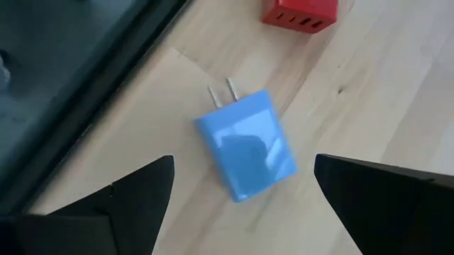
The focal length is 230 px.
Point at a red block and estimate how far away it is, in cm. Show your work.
Pixel: (306, 16)
Edges: (263, 16), (336, 16)
Apparent size = 336 - 263 = 73 px
Real size ~ 4.8 cm
Depth = focal length * real size / apparent size = 230 * 4.8 / 73 = 15.1 cm
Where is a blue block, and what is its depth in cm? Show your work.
Pixel: (240, 128)
Edges: (230, 104), (268, 186)
Apparent size = sqrt((268 - 230)**2 + (186 - 104)**2) = 90 px
Real size ~ 5.8 cm
Depth = focal length * real size / apparent size = 230 * 5.8 / 90 = 14.8 cm
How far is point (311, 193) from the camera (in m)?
0.18
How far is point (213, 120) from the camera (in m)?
0.13
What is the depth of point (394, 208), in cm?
6.4
